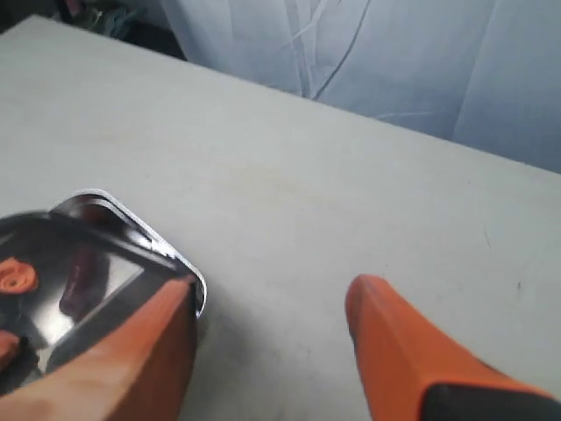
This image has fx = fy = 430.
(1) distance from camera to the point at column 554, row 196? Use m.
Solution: The point at column 554, row 196 sits about 0.528 m away.
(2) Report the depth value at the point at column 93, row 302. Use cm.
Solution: Around 40.5 cm.
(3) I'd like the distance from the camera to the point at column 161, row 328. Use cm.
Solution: 8.7 cm from the camera.
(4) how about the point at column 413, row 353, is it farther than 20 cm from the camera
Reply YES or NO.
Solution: NO
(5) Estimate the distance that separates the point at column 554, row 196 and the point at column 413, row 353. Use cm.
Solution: Straight line: 54.5 cm.
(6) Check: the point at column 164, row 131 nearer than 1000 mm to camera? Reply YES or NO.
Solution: YES
